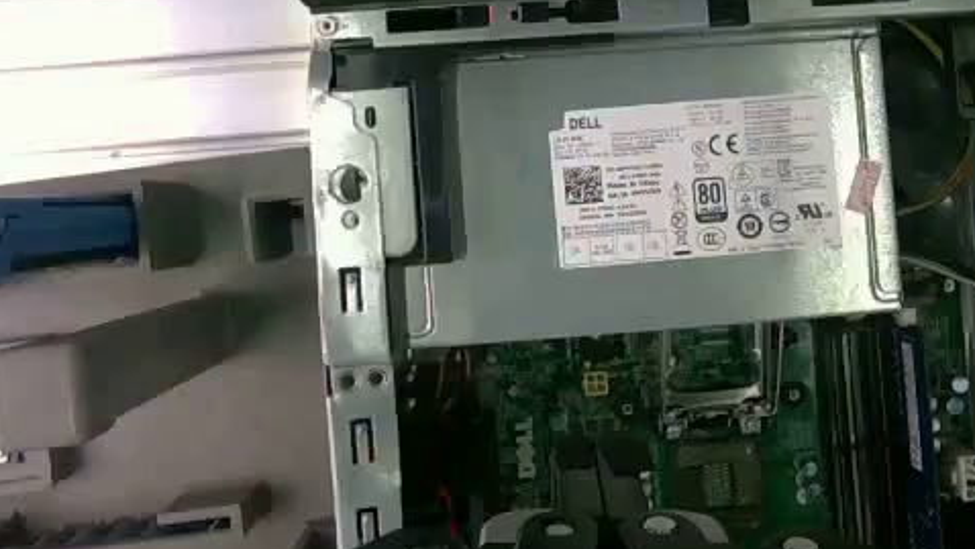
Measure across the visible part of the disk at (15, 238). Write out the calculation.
Actual span: about 2.4 cm
Opposite edges: (13, 199), (18, 272)
Span in pixels = sqrt((18 - 13)^2 + (272 - 199)^2) = 73 px
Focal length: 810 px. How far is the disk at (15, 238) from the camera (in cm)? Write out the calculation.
Distance from the camera = focal length * actual span / span in pixels = 810 * 2.4 / 73 = 26.6 cm
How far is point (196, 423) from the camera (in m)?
0.365
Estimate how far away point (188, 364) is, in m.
0.320
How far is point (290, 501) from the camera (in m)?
0.364
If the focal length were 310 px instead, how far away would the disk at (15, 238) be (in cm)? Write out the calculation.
Distance from the camera = focal length * actual span / span in pixels = 310 * 2.4 / 73 = 10.2 cm
